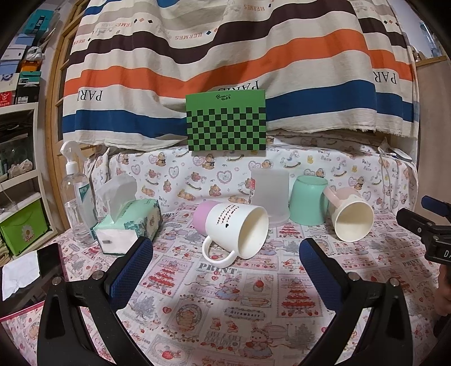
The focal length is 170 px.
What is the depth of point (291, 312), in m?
0.146
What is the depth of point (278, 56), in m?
0.335
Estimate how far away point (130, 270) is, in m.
0.074
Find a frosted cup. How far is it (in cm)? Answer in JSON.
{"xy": [271, 194], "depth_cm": 34.0}
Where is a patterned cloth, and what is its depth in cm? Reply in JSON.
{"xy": [226, 304], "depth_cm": 16.5}
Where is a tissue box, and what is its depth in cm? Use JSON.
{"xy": [128, 225], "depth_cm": 23.8}
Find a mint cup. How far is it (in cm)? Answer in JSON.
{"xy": [309, 199], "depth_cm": 31.6}
